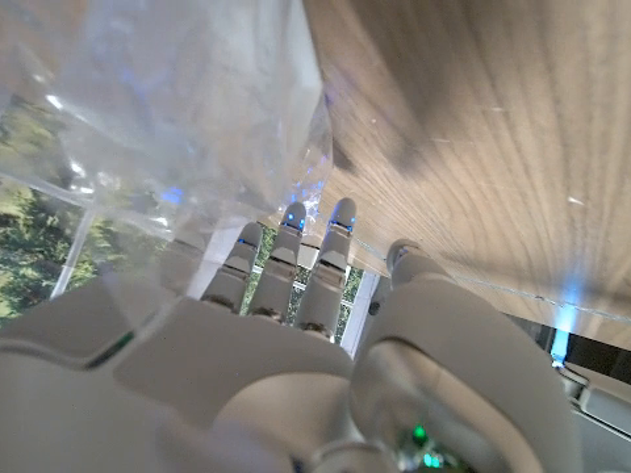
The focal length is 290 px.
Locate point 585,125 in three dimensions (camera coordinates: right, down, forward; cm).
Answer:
(8.5, -3.2, 9.6)

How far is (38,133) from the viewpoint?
0.35m

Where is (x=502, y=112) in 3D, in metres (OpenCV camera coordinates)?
(0.064, -0.039, 0.103)

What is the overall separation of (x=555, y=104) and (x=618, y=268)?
15.8cm

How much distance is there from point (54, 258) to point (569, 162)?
0.51m

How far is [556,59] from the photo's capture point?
8.0cm

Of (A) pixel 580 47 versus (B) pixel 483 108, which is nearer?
(A) pixel 580 47

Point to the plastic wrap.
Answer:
(184, 118)

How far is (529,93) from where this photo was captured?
0.09 m

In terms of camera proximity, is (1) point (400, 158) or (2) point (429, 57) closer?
(2) point (429, 57)

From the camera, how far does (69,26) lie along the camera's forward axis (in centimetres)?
15.0

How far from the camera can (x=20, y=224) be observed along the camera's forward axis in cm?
34.8

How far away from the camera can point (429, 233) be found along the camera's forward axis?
0.844ft

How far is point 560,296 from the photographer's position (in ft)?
0.96

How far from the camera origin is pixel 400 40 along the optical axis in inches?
3.58

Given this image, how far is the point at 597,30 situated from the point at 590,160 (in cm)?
5.5

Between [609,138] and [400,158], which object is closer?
[609,138]

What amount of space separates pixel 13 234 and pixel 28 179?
6.4 centimetres
